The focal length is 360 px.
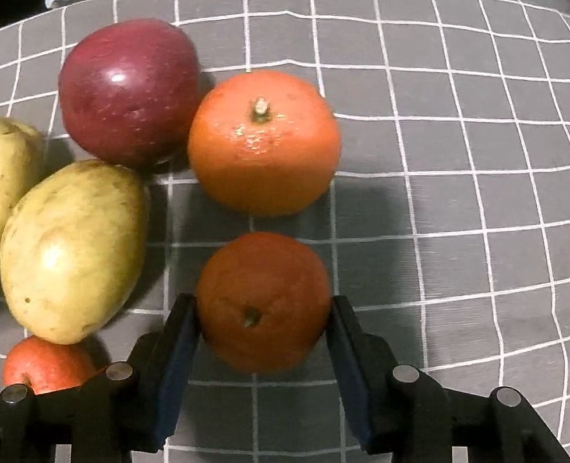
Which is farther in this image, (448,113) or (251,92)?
(448,113)

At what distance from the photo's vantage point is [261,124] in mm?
124

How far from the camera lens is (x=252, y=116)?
125 mm

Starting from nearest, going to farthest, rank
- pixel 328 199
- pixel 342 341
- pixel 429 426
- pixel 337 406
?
1. pixel 429 426
2. pixel 342 341
3. pixel 337 406
4. pixel 328 199

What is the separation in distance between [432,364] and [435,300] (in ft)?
0.100

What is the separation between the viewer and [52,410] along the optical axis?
6.1 centimetres

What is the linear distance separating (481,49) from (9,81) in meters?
0.317

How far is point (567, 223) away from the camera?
15.9 centimetres

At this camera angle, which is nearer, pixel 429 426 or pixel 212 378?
pixel 429 426

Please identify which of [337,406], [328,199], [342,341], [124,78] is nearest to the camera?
[342,341]

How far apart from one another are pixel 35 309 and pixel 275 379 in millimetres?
103

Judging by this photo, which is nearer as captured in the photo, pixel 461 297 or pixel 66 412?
pixel 66 412

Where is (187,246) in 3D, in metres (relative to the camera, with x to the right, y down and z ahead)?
(-0.046, 0.007, 0.167)

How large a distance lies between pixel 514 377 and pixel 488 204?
91mm

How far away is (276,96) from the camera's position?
0.127m

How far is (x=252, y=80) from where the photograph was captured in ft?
0.430

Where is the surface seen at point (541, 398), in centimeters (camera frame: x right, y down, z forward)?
(13.4, 8.7, 13.7)

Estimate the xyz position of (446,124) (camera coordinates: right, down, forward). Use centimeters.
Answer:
(9.1, -5.8, 18.0)

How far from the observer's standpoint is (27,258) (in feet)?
0.341

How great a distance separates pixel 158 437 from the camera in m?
0.061

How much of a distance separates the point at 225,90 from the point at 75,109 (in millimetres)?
60

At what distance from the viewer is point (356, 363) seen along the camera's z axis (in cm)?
8.0

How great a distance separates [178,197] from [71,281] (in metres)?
0.076
